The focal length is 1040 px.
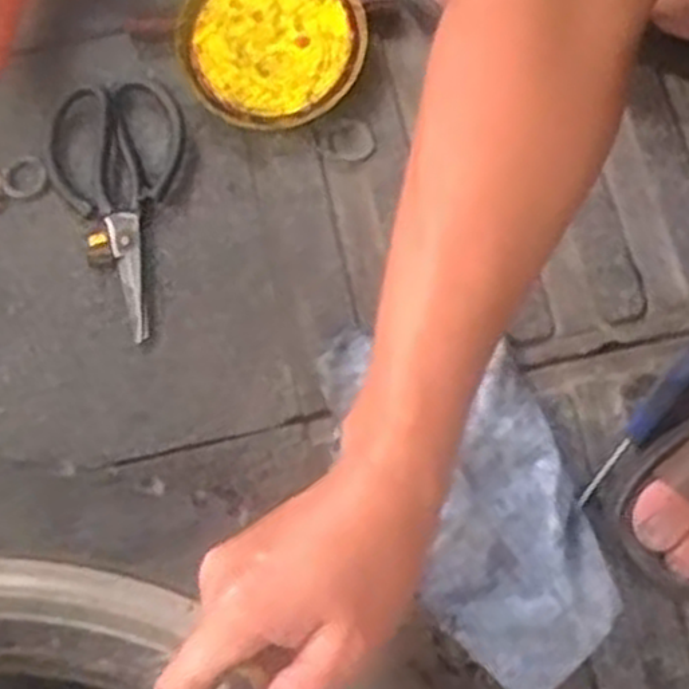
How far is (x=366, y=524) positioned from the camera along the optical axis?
422 millimetres

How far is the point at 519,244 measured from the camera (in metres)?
0.42

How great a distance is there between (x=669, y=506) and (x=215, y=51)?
1.334 ft

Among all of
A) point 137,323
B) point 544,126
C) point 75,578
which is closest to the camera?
point 544,126

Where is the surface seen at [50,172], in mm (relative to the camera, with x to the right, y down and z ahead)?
(-200, -118, 695)

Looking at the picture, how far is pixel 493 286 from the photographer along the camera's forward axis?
0.42 metres

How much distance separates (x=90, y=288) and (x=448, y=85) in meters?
0.34

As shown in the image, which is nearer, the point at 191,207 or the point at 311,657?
the point at 311,657

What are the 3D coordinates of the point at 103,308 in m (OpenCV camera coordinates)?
(-0.156, -0.024, 0.674)

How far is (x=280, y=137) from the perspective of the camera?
27.07 inches

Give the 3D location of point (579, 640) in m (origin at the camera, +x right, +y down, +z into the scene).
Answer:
(0.129, 0.160, 0.594)

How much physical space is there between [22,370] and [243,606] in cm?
31.8

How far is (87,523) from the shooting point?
0.55 metres

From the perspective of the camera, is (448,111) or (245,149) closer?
(448,111)

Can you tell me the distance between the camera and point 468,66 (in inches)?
15.99

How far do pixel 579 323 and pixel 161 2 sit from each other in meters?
0.37

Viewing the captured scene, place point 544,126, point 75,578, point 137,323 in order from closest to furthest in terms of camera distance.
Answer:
point 544,126 → point 75,578 → point 137,323

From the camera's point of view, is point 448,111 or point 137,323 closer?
point 448,111

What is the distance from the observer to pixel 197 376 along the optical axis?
0.66m

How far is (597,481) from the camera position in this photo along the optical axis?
631 mm

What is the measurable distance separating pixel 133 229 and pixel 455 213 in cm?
31.3

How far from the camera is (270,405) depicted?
2.146 ft

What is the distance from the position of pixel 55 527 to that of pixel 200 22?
0.35 metres
